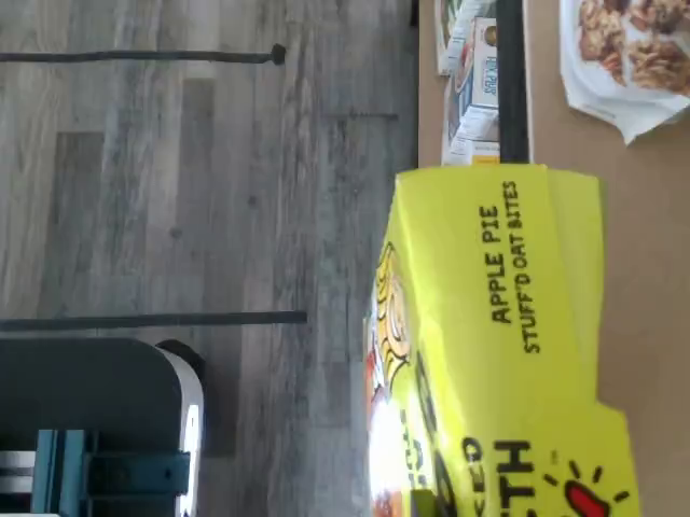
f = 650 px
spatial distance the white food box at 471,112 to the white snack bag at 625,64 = 56.1cm
